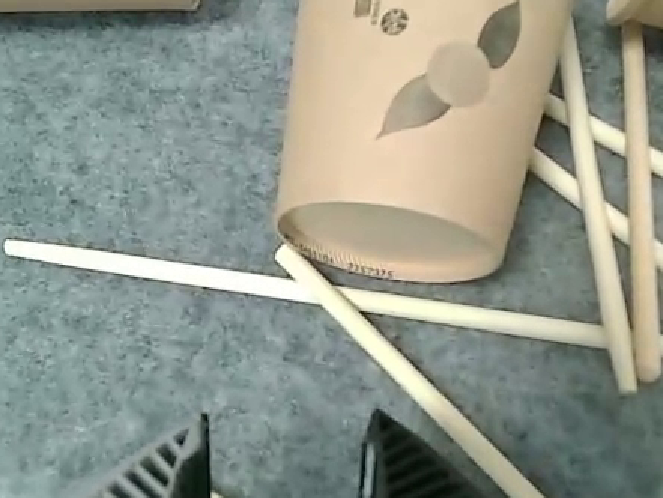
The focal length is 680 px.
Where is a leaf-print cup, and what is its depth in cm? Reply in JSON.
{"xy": [426, 60], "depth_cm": 12.7}
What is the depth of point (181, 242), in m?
0.18
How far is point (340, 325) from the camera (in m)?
0.17
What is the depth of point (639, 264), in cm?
16.5
